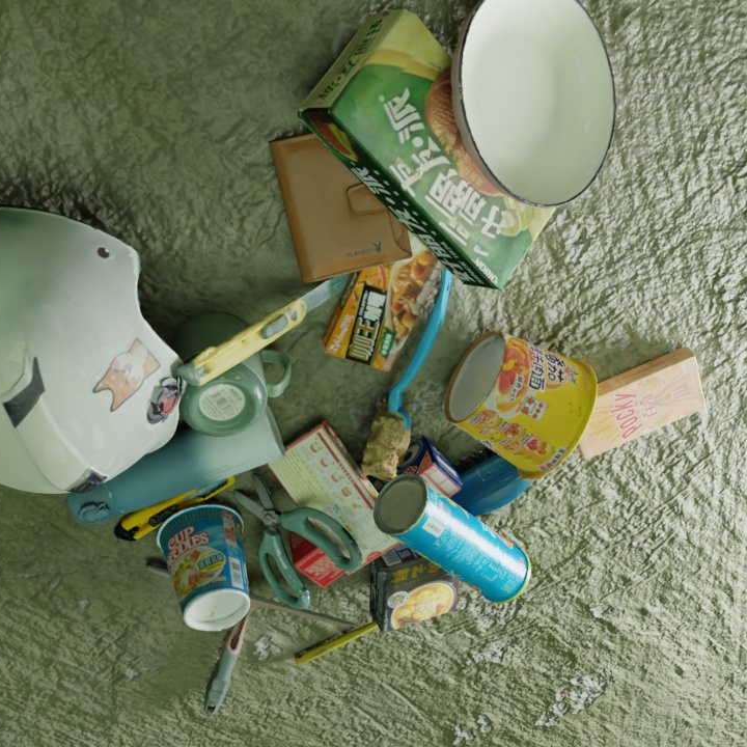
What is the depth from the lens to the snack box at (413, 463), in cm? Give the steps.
Opposite edges: (301, 571), (445, 456)
Physical span parallel to the image plane: about 21.0 cm
Span in pixels = sqrt((445 - 301)^2 + (571 - 456)^2) = 184 px
Focal length: about 950 px
Distance = focal length * physical span / span in pixels = 950 * 21.0 / 184 = 108.4 cm
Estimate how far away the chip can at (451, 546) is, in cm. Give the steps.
Opposite edges: (380, 490), (527, 585)
Physical span parallel to the image plane: about 19.2 cm
Span in pixels = sqrt((527 - 380)^2 + (585 - 490)^2) = 175 px
Distance = focal length * physical span / span in pixels = 950 * 19.2 / 175 = 104.2 cm
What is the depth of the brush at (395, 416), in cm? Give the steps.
Opposite edges: (443, 269), (377, 481)
Physical span parallel to the image plane: about 23.1 cm
Span in pixels = sqrt((443 - 377)^2 + (481 - 269)^2) = 222 px
Distance = focal length * physical span / span in pixels = 950 * 23.1 / 222 = 98.9 cm
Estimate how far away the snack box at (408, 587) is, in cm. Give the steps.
Opposite edges: (370, 587), (457, 587)
Physical span parallel to the image plane: about 10.4 cm
Span in pixels = 457 - 370 = 87 px
Distance = focal length * physical span / span in pixels = 950 * 10.4 / 87 = 113.6 cm
